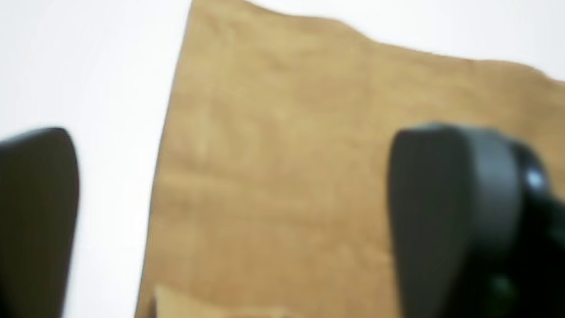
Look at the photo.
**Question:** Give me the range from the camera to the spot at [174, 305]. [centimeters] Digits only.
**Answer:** 21.8

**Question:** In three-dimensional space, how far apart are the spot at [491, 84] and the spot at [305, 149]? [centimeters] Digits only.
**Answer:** 10.2

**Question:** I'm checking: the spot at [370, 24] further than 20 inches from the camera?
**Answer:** nope

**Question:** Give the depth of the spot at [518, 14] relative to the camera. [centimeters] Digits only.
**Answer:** 30.7

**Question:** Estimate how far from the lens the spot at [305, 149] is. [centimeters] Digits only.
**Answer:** 25.7

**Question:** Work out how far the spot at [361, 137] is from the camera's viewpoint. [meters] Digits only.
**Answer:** 0.263

